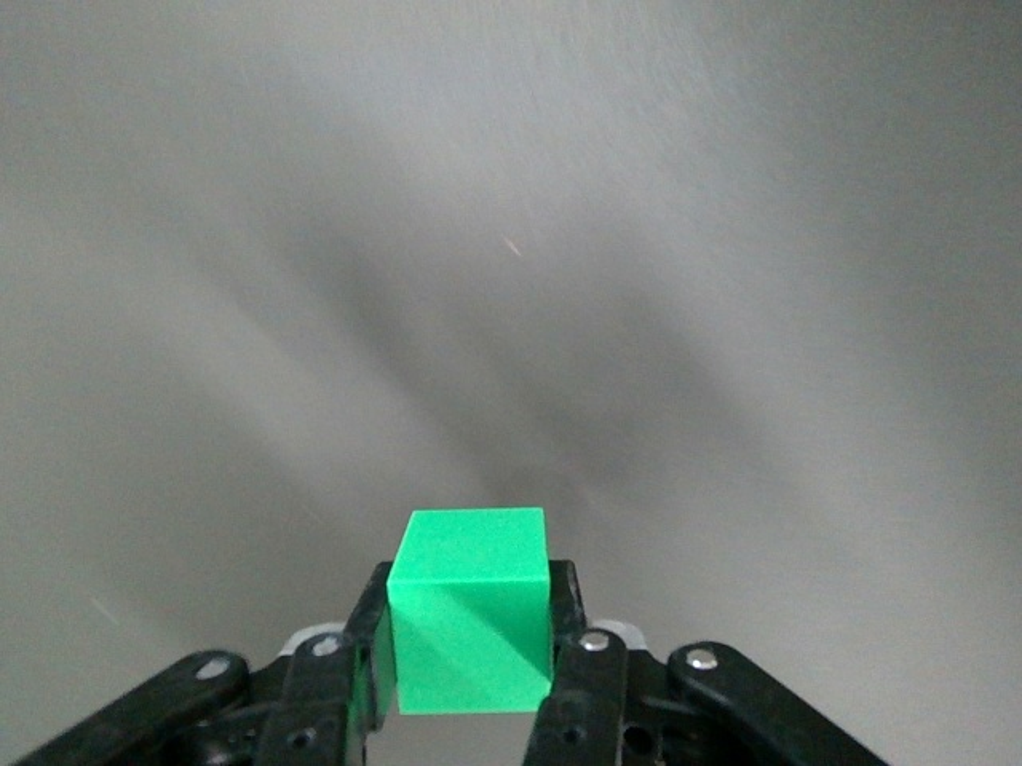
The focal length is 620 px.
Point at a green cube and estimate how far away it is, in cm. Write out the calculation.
Location: (470, 575)
Opposite edges: (466, 509), (473, 712)
Size in pixels = √((473 - 466)² + (712 - 509)²) = 203 px
Real size ≈ 4.9 cm
Depth = focal length × real size / size in pixels = 620 × 4.9 / 203 = 15.0 cm
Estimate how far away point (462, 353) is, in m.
0.24
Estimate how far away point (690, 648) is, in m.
0.11
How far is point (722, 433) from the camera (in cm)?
24.0
